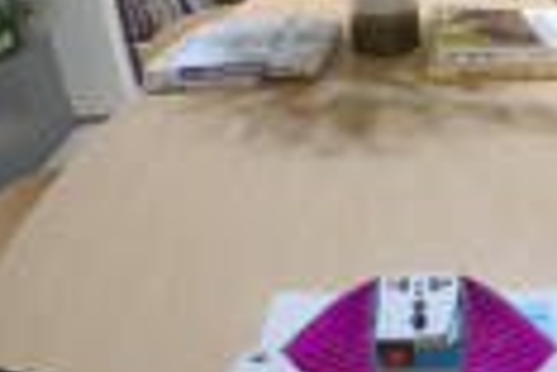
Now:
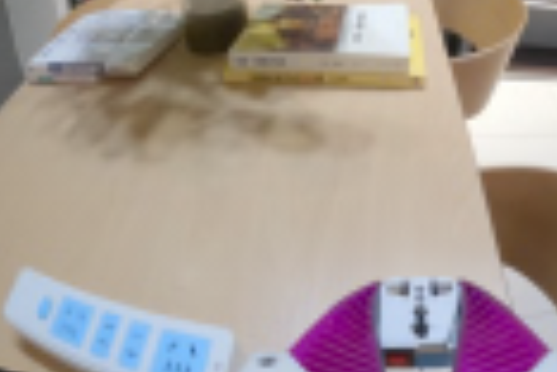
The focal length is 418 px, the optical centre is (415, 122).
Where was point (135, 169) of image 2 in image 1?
[375, 164]
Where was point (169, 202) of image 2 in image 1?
[444, 191]
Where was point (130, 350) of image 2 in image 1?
hidden
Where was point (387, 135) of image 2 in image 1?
out of view
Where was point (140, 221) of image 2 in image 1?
[418, 214]
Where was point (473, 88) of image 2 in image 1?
out of view
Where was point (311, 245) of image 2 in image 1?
out of view
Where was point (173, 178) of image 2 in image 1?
[434, 168]
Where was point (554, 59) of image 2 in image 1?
out of view
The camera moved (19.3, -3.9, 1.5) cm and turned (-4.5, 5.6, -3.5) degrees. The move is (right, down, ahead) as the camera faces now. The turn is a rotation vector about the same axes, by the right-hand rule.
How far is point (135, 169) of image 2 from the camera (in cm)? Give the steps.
Match in image 1: (375, 164)
Lens distortion: too large to triangulate
Estimated depth ≈ 32.3 cm
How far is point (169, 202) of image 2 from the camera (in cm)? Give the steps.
Match in image 1: (444, 191)
Lens distortion: too large to triangulate
Estimated depth ≈ 29.7 cm
